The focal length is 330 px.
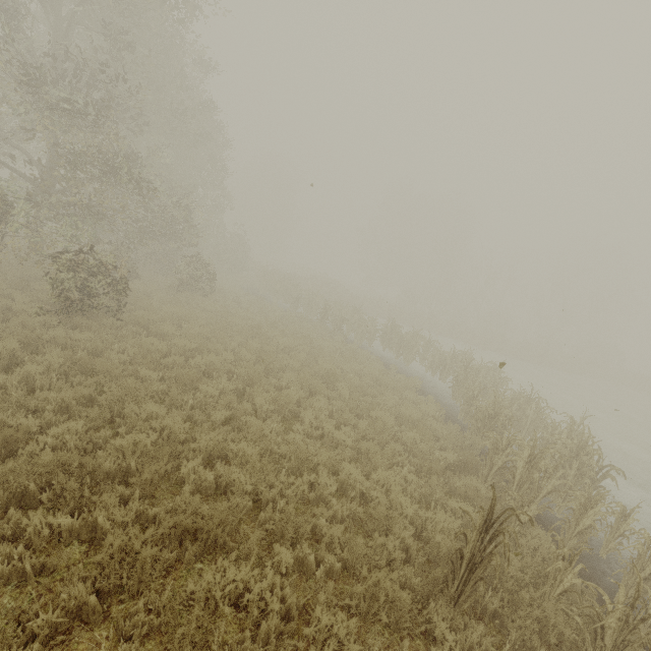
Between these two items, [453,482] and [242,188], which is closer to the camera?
[453,482]

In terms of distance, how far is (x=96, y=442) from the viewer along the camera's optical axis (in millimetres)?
5648

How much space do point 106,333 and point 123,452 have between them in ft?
19.1

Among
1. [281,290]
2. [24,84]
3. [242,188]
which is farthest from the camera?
[242,188]

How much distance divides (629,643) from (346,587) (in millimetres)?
3393

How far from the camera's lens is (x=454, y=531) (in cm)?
547

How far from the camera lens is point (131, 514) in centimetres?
428

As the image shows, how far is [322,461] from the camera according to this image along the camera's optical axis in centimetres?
638

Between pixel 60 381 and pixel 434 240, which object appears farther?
pixel 434 240

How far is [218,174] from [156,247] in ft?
23.1

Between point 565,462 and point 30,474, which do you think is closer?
point 30,474

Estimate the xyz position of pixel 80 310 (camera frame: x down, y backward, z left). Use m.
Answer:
(-0.46, -10.24, 7.70)

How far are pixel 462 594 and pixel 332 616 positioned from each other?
6.74 feet

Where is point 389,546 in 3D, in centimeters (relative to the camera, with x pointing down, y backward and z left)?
(331, -488, -95)

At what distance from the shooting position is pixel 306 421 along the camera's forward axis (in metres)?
7.86

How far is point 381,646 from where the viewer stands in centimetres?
377

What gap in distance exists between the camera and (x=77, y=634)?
3.28 meters

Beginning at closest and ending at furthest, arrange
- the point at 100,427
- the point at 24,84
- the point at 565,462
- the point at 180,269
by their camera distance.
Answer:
the point at 100,427 → the point at 565,462 → the point at 24,84 → the point at 180,269

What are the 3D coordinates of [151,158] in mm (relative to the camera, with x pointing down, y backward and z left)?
(-7819, -15211, 8152)

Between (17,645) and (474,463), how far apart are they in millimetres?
8697

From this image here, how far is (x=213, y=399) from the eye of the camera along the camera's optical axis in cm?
771
